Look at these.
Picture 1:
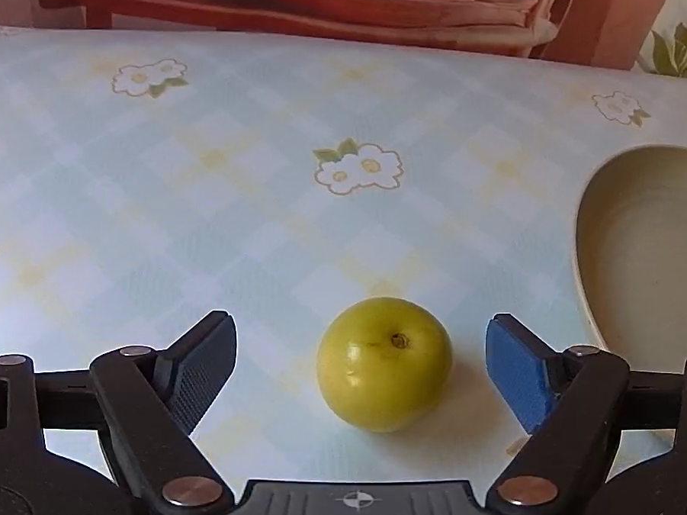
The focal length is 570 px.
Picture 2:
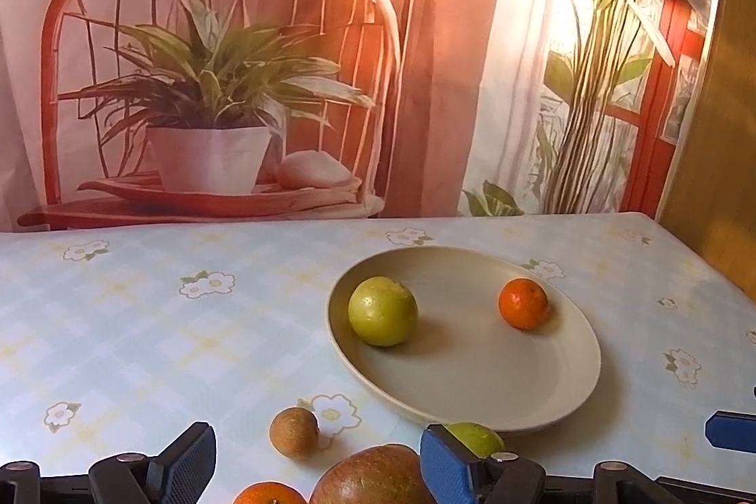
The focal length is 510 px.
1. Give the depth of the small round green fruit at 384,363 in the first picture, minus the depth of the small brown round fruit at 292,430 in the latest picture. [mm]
-84
